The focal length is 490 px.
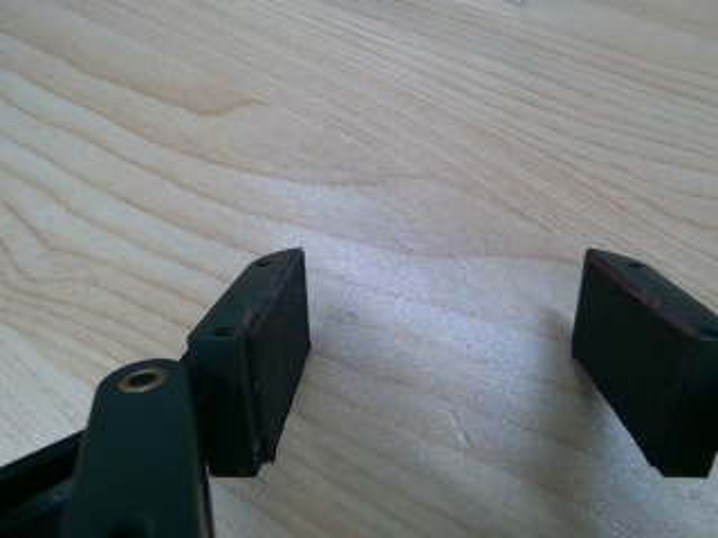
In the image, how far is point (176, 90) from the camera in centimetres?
15.6

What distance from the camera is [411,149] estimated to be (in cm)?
13.8

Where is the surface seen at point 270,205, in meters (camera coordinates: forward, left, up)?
(0.133, 0.023, 0.017)

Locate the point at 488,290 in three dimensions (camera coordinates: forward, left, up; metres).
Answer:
(0.116, -0.031, -0.005)

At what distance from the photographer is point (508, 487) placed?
9.5 cm

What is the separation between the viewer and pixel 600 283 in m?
0.083

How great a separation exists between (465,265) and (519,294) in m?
0.015

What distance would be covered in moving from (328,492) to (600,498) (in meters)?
0.054

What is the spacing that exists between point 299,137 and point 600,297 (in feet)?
0.312

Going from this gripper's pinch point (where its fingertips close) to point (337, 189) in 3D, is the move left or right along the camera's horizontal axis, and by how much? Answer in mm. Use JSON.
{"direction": "left", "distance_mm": 25}

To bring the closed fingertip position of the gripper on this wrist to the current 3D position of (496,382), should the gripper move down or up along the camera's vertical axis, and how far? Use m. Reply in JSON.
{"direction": "down", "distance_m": 0.019}

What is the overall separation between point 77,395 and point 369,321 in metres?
0.066

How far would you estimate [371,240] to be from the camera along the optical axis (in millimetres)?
125

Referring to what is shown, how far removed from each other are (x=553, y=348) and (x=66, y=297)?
0.383 feet

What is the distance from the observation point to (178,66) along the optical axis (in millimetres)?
162

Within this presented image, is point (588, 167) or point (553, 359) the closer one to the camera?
point (553, 359)

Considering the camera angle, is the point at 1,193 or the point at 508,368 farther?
the point at 1,193

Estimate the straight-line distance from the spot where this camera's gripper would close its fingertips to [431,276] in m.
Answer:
0.009

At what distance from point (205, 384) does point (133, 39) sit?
147 millimetres

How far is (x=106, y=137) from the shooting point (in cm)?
14.9

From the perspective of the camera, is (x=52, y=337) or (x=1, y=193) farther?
(x=1, y=193)

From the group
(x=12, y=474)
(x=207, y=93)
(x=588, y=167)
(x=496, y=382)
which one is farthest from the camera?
(x=207, y=93)

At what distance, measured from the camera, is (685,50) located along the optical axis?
0.491 ft

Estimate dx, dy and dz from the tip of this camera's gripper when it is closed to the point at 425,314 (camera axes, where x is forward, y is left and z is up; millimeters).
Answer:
(3, 3, -4)

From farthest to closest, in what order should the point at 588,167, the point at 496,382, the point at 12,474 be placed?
the point at 588,167 > the point at 496,382 > the point at 12,474

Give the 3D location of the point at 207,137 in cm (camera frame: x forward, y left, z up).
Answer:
(14.6, 4.3, 3.8)

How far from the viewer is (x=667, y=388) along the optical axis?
6.6cm
